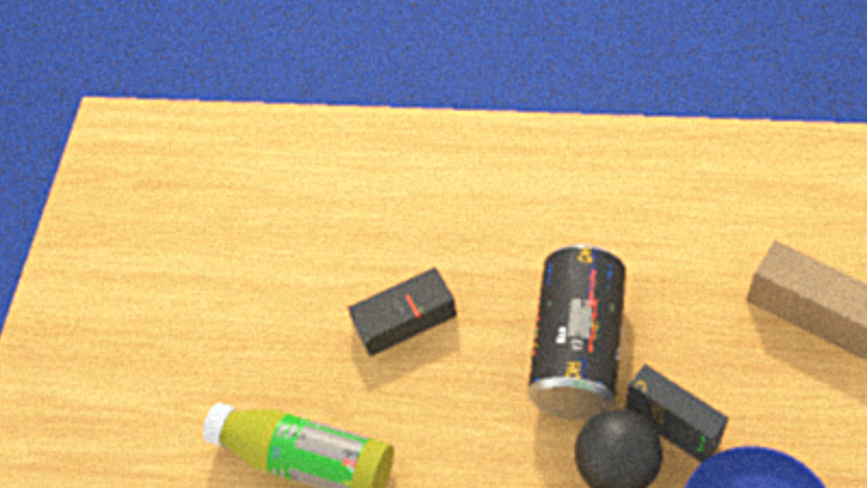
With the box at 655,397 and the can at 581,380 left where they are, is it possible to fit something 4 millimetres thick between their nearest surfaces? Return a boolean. true
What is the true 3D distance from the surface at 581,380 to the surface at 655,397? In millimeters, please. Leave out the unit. 55
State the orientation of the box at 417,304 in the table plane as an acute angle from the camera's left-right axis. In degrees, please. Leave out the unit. 26
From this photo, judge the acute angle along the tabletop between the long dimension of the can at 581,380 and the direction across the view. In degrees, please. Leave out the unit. 81
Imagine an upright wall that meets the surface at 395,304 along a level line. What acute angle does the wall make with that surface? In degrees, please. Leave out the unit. 90
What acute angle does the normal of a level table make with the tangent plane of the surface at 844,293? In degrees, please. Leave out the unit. 90
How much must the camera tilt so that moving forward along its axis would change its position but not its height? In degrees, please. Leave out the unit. 57
